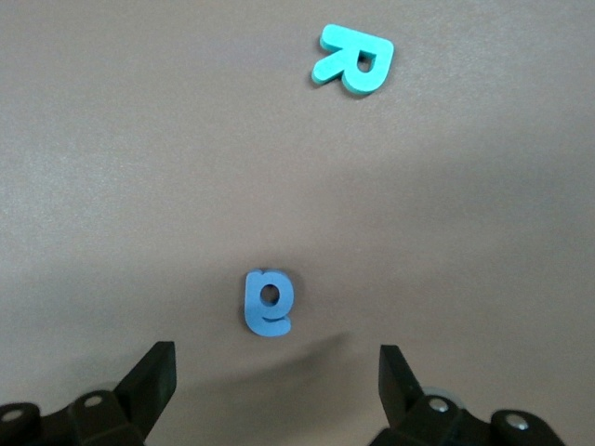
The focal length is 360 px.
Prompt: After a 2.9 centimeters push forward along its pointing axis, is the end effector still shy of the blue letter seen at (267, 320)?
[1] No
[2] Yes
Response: [1]

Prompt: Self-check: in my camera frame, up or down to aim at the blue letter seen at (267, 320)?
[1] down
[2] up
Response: [2]

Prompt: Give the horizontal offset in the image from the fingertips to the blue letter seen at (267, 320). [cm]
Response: Left: 0.6 centimeters.

